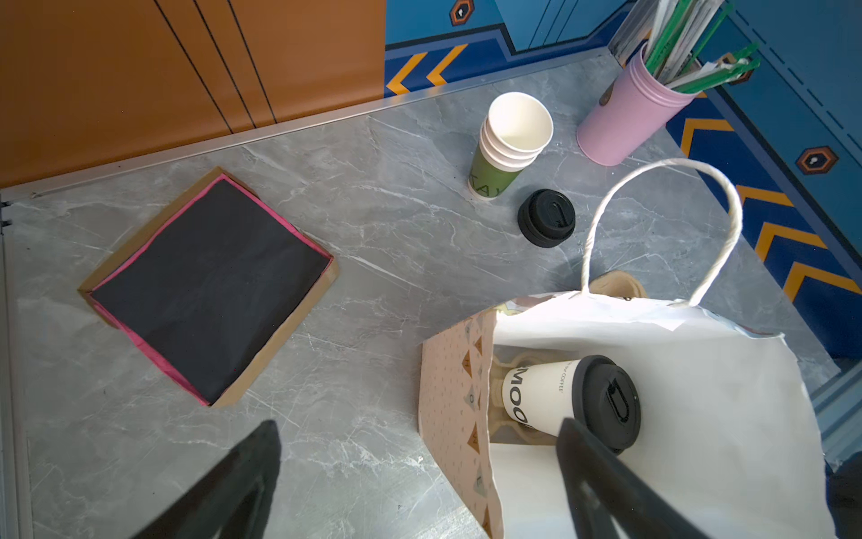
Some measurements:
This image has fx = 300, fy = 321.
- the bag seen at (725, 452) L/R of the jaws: right
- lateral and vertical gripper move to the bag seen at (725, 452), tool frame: right 0.230 m; down 0.133 m
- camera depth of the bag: 0.228 m
